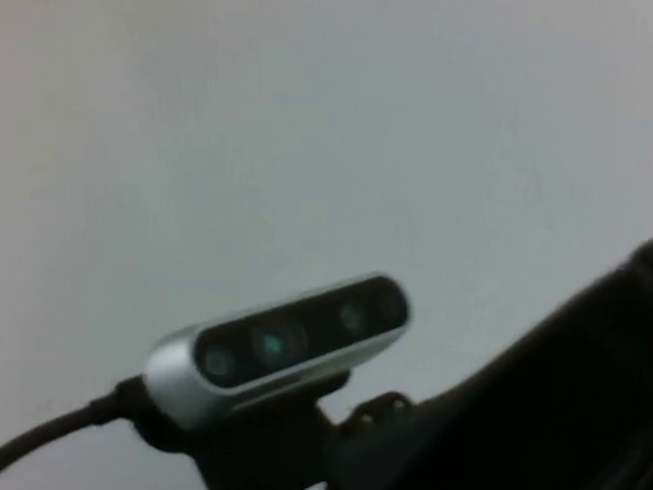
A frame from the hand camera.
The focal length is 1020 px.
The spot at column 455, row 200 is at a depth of sixty-six centimetres.
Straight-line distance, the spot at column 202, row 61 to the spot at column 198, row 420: forty-seven centimetres.
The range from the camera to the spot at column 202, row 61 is sixty-three centimetres.
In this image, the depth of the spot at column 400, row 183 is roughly sixty-six centimetres.
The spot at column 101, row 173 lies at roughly sixty-four centimetres from the camera.
